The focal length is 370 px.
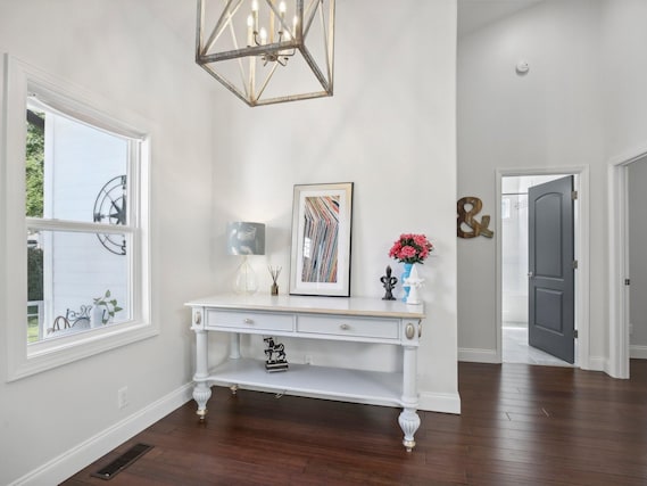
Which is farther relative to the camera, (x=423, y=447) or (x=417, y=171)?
(x=417, y=171)

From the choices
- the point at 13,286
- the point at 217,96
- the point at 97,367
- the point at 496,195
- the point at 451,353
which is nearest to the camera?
the point at 13,286

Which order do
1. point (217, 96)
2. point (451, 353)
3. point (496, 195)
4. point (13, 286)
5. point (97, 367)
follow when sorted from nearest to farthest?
point (13, 286) < point (97, 367) < point (451, 353) < point (217, 96) < point (496, 195)

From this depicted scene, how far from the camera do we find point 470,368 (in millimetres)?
3964

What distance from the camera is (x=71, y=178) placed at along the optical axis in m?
2.18

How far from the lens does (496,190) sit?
419cm

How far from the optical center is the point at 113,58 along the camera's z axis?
93.3 inches

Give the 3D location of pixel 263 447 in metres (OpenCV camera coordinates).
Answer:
(-0.38, 1.30, 2.35)

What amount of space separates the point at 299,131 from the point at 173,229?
1.33 m

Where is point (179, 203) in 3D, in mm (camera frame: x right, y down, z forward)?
(-1164, -321, 2999)

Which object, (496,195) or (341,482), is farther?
(496,195)

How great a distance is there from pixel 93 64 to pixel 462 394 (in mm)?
3652

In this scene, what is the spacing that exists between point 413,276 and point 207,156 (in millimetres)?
2117

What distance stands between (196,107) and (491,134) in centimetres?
318

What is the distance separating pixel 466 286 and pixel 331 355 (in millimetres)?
1992

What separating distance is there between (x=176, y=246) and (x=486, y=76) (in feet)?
12.5

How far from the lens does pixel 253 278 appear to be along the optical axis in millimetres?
3247

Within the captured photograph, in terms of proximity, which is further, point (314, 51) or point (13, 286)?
point (314, 51)

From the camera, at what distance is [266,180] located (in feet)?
10.9

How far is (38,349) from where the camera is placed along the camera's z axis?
6.41 ft

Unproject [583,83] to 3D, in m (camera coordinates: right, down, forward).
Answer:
(2.79, -1.71, 3.94)

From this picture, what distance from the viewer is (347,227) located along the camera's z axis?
3.04 meters

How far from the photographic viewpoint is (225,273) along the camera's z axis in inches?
135
